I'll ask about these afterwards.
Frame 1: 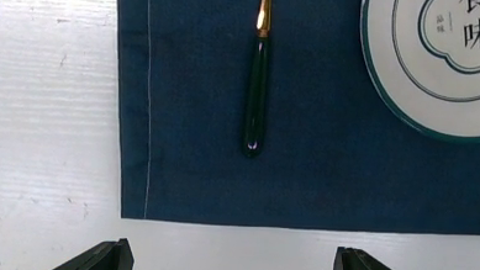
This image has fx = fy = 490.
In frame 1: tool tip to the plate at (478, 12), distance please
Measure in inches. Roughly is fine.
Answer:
Around 11 in, I'd say.
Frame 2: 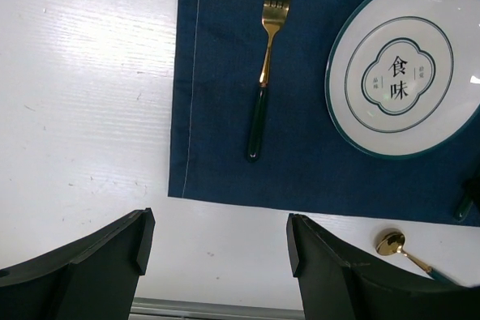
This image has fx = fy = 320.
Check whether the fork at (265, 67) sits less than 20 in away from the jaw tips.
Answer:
yep
